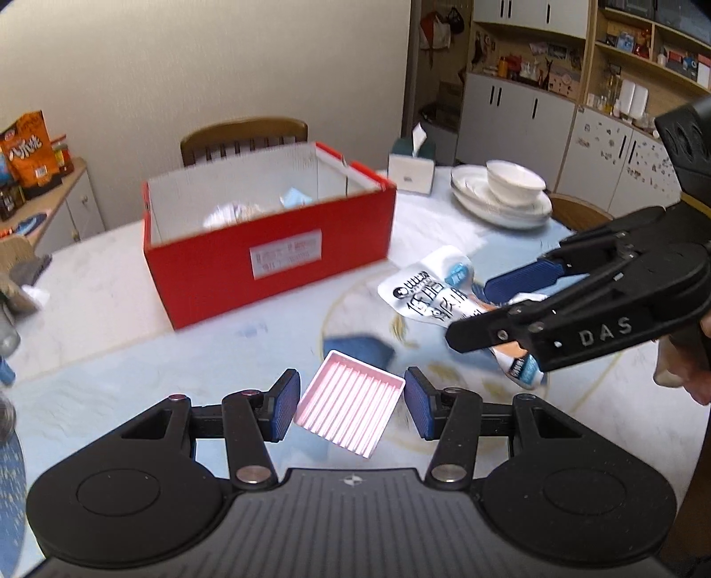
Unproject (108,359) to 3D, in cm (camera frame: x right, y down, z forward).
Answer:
(-26.7, 6.9, 29.0)

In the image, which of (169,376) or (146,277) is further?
(146,277)

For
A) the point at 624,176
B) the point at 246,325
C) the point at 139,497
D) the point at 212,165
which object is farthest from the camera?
the point at 624,176

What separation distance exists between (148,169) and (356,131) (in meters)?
0.832

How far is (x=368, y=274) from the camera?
0.412 metres

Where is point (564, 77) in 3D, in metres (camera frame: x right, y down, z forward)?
(1.457, -1.494, 1.550)

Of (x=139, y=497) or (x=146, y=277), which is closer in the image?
(x=139, y=497)

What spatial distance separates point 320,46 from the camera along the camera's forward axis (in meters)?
0.961

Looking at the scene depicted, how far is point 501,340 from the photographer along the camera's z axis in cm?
14.9

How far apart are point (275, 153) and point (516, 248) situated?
40.9 centimetres

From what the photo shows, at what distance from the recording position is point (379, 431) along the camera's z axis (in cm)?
14.3

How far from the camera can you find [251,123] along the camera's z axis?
39.63 inches

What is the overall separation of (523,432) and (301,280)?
33.2 cm

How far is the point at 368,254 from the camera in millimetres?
413

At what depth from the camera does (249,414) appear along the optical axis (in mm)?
88

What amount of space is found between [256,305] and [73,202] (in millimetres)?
789

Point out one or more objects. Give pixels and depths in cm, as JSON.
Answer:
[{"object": "wooden chair", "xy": [244, 138], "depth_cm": 103.5}, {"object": "pink ridged tray", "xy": [350, 413], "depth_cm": 14.8}, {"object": "packet", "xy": [427, 293], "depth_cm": 20.6}, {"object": "open red box", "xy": [267, 249], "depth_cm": 32.7}]

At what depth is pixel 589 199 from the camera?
1645mm
